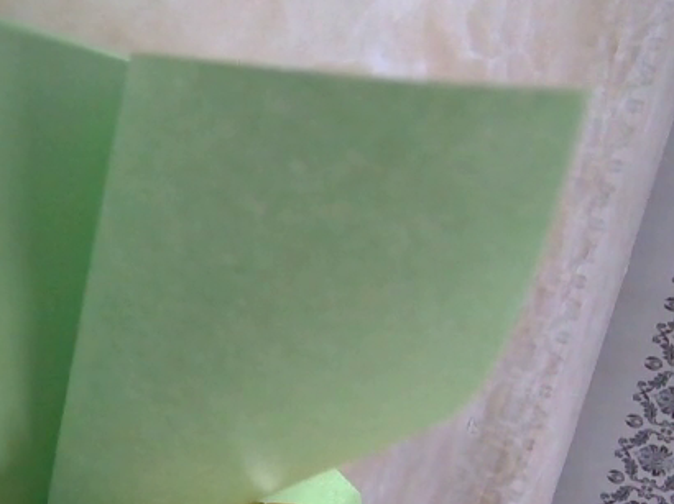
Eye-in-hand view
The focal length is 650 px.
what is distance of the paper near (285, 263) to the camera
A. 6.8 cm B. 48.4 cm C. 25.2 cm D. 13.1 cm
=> A. 6.8 cm
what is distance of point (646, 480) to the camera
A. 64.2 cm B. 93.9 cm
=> A. 64.2 cm
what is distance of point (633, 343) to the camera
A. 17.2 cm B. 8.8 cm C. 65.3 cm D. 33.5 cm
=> C. 65.3 cm
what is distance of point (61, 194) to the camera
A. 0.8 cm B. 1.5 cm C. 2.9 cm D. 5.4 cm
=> D. 5.4 cm
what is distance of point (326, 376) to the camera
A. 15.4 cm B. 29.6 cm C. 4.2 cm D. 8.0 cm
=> D. 8.0 cm
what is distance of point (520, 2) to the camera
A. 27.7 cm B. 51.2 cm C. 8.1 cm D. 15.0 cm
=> D. 15.0 cm
